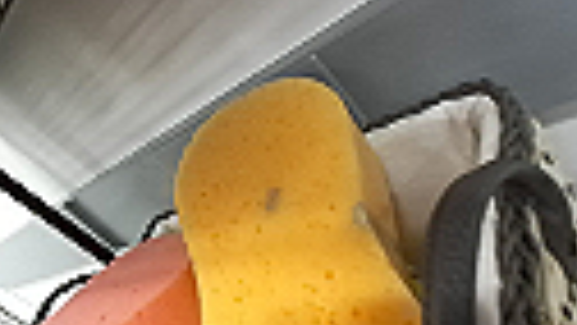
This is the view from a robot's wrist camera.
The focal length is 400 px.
Prompt: Compute the depth of pixel column 180, row 107 in camera coordinates. In inches, please. A rough figure will do. Answer in a sentence.
Response: Its depth is about 17 in.

Prompt: How far away from the viewer does pixel column 148, row 66 sit? In inches, please. A rough figure will do. Tell me briefly.
Response: Approximately 16 in.

Prompt: What distance separates pixel column 25, row 258 from the camera? In inches, please. A rough figure will do. Answer in a sentence.
Response: It's about 36 in away.

Prompt: Estimate the distance between the camera and pixel column 2, row 38. In inches, please. A rough figure will do. Tell me briefly.
Response: Close to 19 in.

